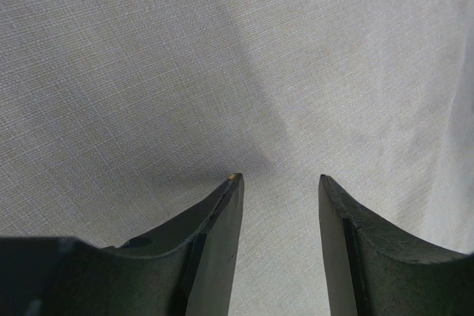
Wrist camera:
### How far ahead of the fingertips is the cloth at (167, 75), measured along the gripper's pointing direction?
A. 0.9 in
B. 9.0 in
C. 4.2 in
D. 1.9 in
A

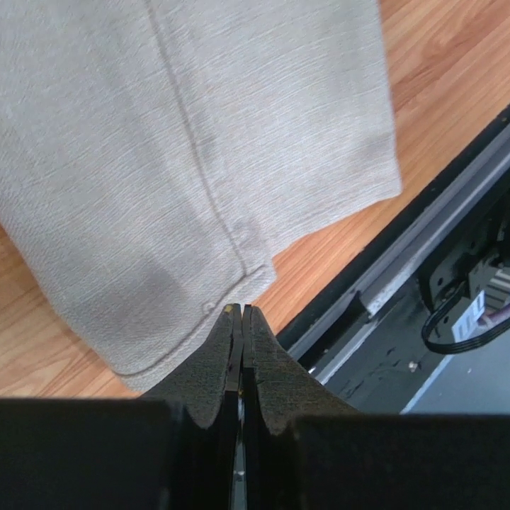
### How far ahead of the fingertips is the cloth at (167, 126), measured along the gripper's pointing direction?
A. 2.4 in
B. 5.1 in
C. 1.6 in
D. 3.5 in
A

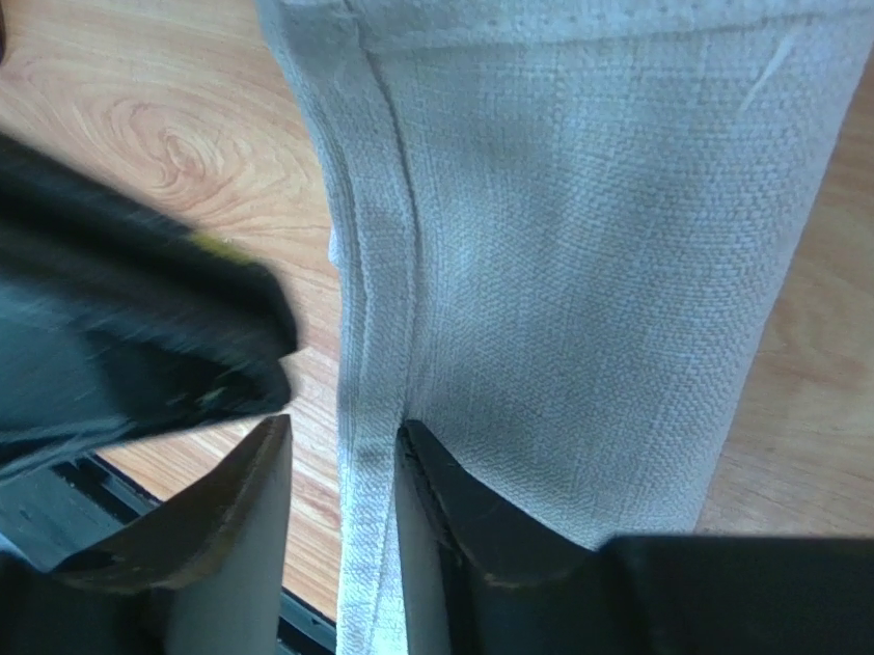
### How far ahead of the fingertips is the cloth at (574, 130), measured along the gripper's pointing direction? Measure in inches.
0.6 in

